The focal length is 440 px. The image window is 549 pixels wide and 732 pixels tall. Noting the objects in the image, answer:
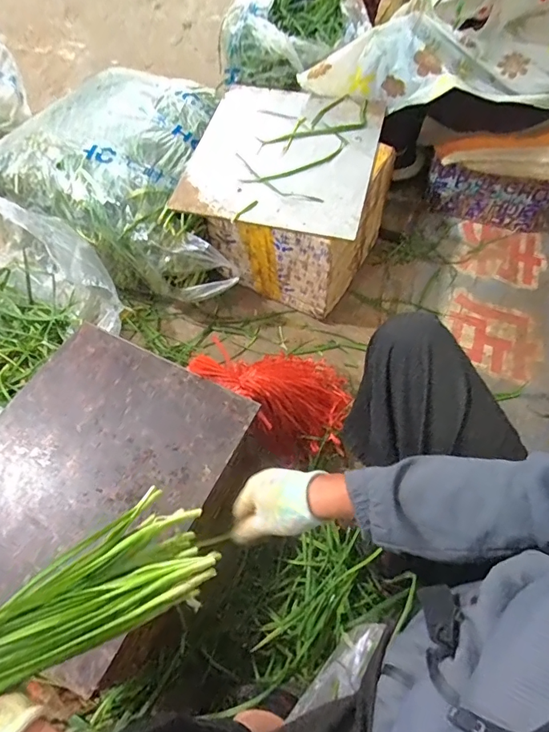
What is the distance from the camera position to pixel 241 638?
76.0 cm

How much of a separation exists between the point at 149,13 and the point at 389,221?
4.154ft

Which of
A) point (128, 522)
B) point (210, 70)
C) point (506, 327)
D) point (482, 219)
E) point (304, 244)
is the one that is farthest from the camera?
point (210, 70)

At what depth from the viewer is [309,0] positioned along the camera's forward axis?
1.329 m

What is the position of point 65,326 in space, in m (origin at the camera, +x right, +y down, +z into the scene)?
(-0.482, -0.090, 1.019)

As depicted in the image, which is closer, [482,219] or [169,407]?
[169,407]

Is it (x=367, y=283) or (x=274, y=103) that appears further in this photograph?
(x=367, y=283)

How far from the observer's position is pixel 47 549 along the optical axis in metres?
0.624

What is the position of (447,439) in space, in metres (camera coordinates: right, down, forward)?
(0.211, 0.090, 0.540)

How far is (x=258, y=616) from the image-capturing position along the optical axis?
2.524ft

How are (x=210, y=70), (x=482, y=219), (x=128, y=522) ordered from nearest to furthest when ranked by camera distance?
(x=128, y=522)
(x=482, y=219)
(x=210, y=70)

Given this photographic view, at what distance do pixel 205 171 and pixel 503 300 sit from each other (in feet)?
2.777

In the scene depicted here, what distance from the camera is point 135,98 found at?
40.23 inches

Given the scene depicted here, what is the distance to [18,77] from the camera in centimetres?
129.8

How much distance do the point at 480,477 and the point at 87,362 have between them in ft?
2.107

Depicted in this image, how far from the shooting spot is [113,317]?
938 mm

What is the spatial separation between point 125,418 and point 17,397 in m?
0.196

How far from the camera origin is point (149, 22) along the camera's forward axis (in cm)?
166.8

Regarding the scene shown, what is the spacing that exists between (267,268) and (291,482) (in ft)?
2.191

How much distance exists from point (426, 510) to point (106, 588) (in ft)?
0.999

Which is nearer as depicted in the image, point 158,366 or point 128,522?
point 128,522

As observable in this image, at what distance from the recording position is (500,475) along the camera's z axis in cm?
42.1

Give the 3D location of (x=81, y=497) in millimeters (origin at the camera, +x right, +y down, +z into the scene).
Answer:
(-288, 196, 659)
